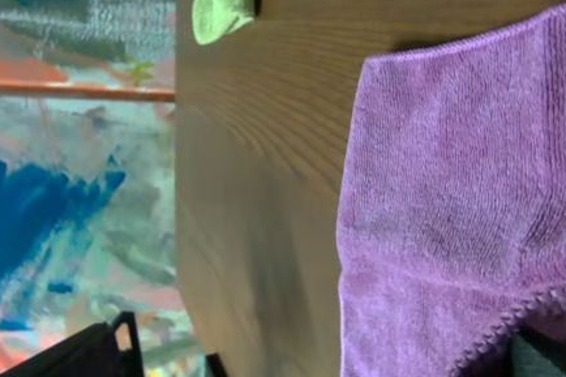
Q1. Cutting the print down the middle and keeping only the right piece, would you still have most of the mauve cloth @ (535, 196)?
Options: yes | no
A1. yes

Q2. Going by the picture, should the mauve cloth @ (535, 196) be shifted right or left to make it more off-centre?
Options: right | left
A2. right

